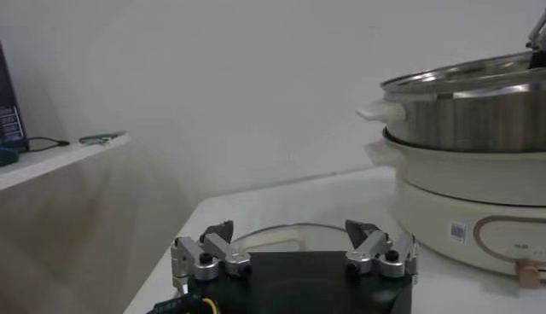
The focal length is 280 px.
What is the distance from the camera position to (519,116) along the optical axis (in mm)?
246

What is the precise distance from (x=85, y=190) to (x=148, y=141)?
23.2cm

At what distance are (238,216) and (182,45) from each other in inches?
16.09

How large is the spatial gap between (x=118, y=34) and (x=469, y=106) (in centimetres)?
70.6

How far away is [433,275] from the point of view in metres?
0.329

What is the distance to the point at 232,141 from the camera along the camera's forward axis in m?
0.701

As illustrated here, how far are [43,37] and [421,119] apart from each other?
817 millimetres

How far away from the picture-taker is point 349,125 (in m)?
0.682

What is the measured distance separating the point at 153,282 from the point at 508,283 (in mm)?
460

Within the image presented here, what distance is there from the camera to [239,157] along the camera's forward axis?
0.712 meters

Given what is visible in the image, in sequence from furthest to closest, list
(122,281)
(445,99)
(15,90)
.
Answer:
(122,281) > (15,90) > (445,99)

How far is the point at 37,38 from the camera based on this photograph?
2.126 feet

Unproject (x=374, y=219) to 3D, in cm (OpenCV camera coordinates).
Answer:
(16.6, 10.1, 47.2)

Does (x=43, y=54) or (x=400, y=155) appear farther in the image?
(x=43, y=54)

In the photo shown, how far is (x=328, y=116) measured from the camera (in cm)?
67.8

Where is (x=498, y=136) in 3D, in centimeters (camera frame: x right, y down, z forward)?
(20.9, -2.1, 26.0)

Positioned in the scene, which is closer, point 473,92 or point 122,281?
point 473,92

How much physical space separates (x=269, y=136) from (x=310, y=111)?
116mm

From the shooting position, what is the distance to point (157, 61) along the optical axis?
655mm

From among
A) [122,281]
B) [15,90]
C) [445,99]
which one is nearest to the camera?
[445,99]

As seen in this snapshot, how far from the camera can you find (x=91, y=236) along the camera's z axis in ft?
2.568

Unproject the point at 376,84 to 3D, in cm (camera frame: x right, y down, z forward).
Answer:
(23.6, -17.5, 65.4)

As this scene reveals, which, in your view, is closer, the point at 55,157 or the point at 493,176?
the point at 493,176
